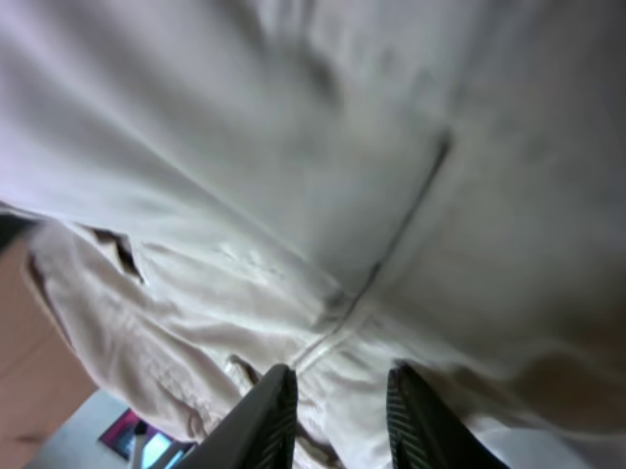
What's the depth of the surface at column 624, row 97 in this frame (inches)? 1.9
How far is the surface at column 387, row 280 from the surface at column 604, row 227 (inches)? 1.7
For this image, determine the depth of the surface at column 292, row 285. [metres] 0.111
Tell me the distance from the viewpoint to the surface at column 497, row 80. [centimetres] 5.5
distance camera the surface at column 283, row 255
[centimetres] 10.8
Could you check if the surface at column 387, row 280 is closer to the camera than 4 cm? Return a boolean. False
